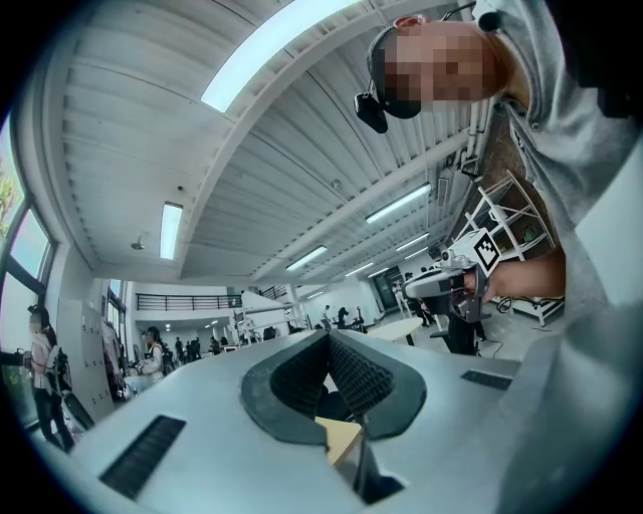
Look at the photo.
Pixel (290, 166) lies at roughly 152.1 centimetres from the camera.
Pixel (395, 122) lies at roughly 126.8 centimetres from the camera.
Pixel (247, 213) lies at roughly 194.5 centimetres from the camera.
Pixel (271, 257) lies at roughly 329.0 centimetres from the camera.
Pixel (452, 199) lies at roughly 263.8 centimetres from the camera.
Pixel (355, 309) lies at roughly 441.9 centimetres from the camera.
